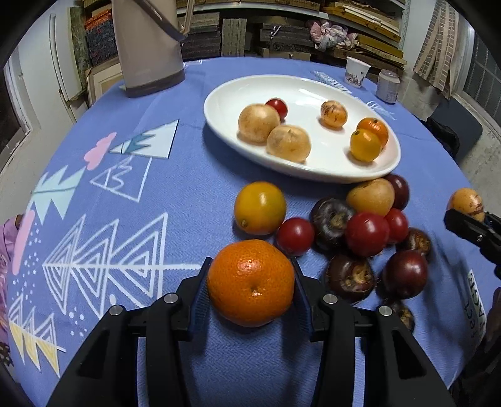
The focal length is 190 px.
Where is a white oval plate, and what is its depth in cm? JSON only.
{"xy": [329, 161], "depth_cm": 19.1}
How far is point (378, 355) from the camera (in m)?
0.045
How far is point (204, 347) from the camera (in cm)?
10.0
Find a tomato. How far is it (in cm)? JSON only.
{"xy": [296, 232], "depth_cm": 12.5}
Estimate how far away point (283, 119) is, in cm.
23.6
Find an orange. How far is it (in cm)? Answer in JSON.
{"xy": [249, 276], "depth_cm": 8.5}
